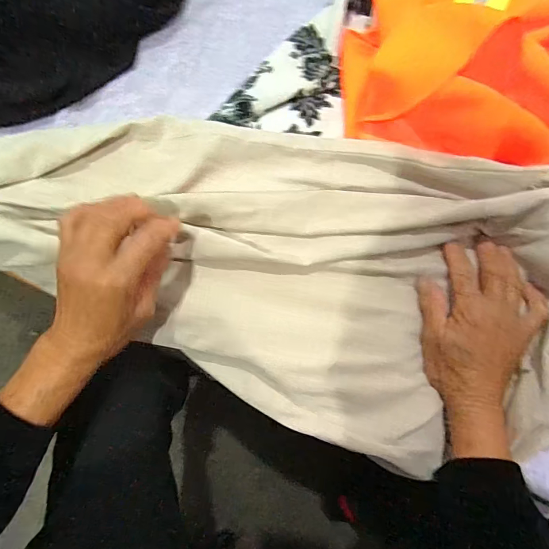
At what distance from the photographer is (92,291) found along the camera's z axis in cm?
28.0

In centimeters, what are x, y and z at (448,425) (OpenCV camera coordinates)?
(15.9, 14.3, 36.9)

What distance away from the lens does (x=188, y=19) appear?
451mm

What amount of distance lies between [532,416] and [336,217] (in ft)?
0.806

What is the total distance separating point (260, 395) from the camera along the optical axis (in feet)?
1.362

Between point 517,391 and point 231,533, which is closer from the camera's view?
point 517,391

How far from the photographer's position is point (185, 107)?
0.436 m

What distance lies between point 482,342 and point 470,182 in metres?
0.147

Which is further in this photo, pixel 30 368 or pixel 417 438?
pixel 417 438

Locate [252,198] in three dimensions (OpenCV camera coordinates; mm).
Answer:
(-24, -71, 385)

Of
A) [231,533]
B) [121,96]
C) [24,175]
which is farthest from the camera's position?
[231,533]

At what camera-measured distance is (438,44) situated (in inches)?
13.95

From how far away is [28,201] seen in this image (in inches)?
14.76

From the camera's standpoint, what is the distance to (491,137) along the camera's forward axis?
38.1 centimetres

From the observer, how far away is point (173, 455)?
80.3 centimetres

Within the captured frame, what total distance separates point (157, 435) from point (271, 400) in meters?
0.517

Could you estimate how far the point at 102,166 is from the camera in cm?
39.9

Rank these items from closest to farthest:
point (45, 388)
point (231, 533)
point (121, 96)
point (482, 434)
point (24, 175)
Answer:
point (45, 388), point (482, 434), point (24, 175), point (121, 96), point (231, 533)

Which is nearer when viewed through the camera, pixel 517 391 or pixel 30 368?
pixel 30 368

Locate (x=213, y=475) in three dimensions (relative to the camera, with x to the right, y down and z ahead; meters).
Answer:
(-0.136, 0.438, 0.813)

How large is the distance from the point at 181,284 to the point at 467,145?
0.993ft

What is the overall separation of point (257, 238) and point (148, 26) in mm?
268

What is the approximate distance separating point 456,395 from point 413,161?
22.2 centimetres
